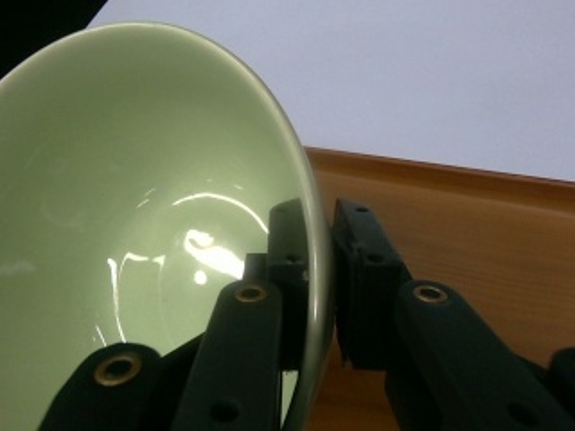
Tell me the distance between point <372, 33> and the tray at <513, 236>.
A) 91 millimeters B) 175 millimeters C) 47 millimeters D) 24 millimeters
B) 175 millimeters
Q: distance between the bowl at <97, 223> and point <565, 302>?
A) 194 millimeters B) 384 millimeters C) 98 millimeters
A) 194 millimeters
what depth is the tray at <513, 236> at
A) 89 millimeters B) 164 millimeters C) 48 millimeters
B) 164 millimeters
Under 100 millimeters from the camera, the bowl at <97, 223>?
A) No B) Yes
A) No
quick check: point <439, 56> or point <13, 232> closer to cam?
A) point <13, 232> B) point <439, 56>
A) point <13, 232>
Taking depth into account, what's the distance between point <106, 252> and point <439, 56>?
A) 101 millimeters B) 215 millimeters
B) 215 millimeters
Out of point <565, 302> and point <372, 33>, which is closer in?
A) point <565, 302> B) point <372, 33>
A) point <565, 302>
